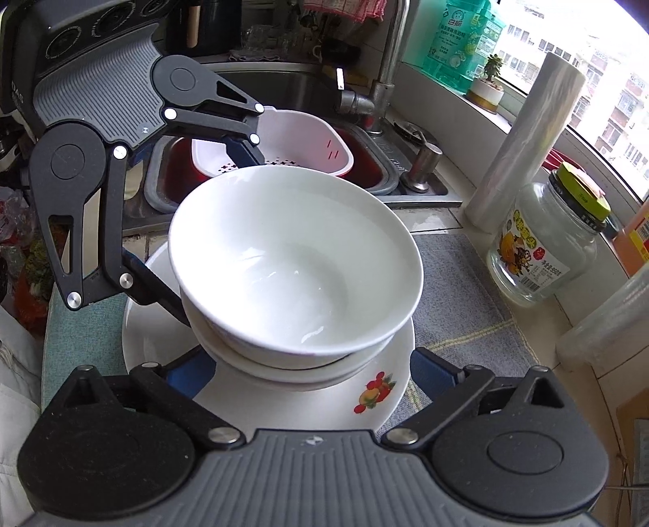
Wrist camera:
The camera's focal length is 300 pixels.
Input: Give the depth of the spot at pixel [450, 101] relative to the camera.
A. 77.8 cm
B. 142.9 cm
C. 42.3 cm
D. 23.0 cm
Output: C.
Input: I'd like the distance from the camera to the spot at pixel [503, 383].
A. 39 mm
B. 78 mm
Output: B.
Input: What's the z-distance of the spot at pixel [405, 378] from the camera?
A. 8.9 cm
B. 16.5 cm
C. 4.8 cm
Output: B.
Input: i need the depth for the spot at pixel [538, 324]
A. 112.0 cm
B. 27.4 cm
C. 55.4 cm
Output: B.
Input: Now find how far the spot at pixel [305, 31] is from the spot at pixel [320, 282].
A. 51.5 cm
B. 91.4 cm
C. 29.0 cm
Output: B.
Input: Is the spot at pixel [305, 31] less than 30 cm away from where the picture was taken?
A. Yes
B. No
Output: B.
